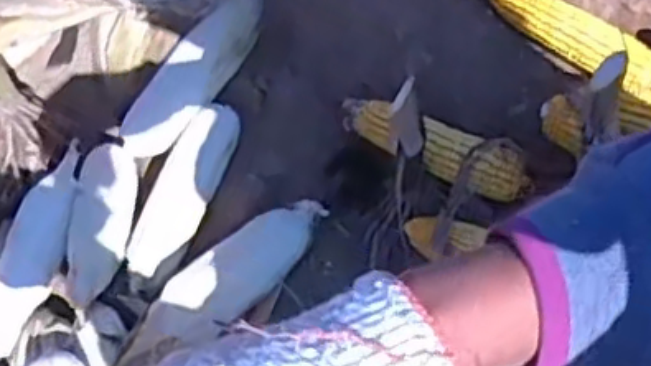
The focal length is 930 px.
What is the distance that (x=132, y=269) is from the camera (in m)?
0.882

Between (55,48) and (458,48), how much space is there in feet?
1.371

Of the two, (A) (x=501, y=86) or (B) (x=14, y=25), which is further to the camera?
(A) (x=501, y=86)

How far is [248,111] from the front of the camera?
3.049ft

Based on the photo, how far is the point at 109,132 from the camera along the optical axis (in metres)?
0.989

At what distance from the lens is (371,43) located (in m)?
0.912

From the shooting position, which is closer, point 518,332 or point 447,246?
point 518,332

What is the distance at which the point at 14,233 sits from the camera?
0.873 meters

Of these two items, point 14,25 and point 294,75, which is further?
point 294,75

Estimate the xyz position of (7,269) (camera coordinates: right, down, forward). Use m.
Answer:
(-0.288, 0.079, 0.868)

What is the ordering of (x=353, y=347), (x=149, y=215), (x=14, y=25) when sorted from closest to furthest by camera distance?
(x=353, y=347) < (x=14, y=25) < (x=149, y=215)

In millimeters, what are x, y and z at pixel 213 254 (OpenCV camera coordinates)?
(-99, 64, 833)

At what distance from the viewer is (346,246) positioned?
88.9cm

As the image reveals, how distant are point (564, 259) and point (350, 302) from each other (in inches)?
2.84

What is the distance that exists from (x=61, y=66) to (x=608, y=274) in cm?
78.5

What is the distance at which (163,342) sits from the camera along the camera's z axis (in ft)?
2.655

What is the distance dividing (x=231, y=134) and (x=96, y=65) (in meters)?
0.169

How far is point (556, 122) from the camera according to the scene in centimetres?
86.7

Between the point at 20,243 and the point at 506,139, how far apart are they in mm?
460

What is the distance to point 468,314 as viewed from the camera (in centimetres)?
29.6

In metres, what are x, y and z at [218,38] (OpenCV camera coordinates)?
(-0.103, -0.139, 0.907)

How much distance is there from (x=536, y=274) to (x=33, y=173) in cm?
74.7

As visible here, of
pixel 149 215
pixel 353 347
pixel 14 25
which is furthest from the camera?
pixel 149 215
